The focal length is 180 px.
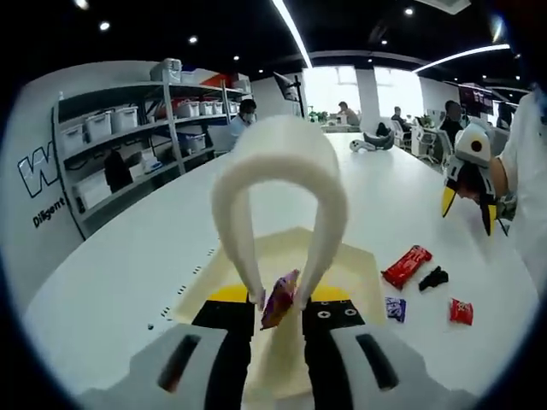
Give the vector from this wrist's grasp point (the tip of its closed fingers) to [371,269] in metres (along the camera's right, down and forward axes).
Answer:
(0.102, 0.018, 0.040)

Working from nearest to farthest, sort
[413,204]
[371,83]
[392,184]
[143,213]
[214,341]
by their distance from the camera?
1. [214,341]
2. [413,204]
3. [392,184]
4. [143,213]
5. [371,83]

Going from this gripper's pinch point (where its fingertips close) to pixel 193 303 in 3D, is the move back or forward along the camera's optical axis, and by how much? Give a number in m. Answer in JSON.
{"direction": "forward", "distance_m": 0.031}

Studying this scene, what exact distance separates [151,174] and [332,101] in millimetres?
4952

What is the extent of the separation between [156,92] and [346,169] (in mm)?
2610

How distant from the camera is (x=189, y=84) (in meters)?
1.966

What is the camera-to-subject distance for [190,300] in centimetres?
15.5

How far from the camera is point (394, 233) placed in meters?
0.242

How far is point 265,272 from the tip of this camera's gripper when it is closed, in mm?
95

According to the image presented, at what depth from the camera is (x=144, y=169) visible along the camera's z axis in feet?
5.579

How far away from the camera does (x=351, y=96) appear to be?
429.8 cm

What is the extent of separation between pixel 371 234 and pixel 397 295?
0.119m

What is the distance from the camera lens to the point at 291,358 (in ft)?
0.367

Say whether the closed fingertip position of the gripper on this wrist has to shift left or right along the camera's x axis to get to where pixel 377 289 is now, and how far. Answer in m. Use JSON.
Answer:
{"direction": "right", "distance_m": 0.096}

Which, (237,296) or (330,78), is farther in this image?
(330,78)

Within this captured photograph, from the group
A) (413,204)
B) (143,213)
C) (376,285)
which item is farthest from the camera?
(143,213)

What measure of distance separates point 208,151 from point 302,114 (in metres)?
1.426

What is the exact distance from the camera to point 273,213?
0.358 metres

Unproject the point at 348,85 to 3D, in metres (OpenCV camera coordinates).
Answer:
(2.099, -3.526, 4.210)

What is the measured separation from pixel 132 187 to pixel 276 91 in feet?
14.677

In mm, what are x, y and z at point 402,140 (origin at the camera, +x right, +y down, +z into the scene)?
(3290, -1684, 3681)

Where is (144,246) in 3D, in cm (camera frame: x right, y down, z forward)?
(-28.8, 9.0, 30.5)

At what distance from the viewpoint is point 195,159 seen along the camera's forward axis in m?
2.563

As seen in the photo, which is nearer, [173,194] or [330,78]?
[173,194]

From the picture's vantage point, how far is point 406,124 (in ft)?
11.364

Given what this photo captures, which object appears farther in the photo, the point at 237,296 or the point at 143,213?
the point at 143,213

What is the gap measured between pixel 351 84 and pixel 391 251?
18.862 ft
